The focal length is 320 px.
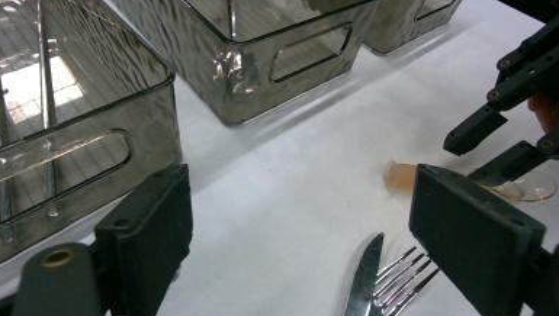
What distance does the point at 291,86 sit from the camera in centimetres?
25.7

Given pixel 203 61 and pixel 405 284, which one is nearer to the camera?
pixel 405 284

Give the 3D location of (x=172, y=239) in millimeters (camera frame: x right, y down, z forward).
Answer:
(-28, 21, 81)

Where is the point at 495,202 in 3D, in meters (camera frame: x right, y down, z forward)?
(0.051, 0.010, 0.074)

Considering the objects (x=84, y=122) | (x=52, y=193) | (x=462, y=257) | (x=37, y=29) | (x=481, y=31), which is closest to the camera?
(x=462, y=257)

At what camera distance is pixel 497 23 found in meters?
0.423

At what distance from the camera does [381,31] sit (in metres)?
0.321

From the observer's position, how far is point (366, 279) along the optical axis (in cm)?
18.7

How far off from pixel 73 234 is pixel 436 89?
1.083ft

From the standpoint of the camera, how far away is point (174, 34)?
0.787 feet

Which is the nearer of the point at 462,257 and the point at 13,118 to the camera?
the point at 462,257

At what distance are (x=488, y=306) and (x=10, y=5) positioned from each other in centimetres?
41.0

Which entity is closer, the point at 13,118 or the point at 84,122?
the point at 84,122

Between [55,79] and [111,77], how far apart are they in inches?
1.59

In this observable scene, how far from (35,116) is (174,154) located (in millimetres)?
110

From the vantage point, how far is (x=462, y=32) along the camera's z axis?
1.294 ft

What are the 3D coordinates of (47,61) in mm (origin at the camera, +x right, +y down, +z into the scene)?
(-191, -79, 256)

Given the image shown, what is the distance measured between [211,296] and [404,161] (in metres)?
0.176

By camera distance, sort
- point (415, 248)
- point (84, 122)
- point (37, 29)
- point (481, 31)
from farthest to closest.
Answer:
point (481, 31)
point (37, 29)
point (415, 248)
point (84, 122)

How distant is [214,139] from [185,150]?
23 mm

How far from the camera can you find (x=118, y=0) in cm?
30.5

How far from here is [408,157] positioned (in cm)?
25.7

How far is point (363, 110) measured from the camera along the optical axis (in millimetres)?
282
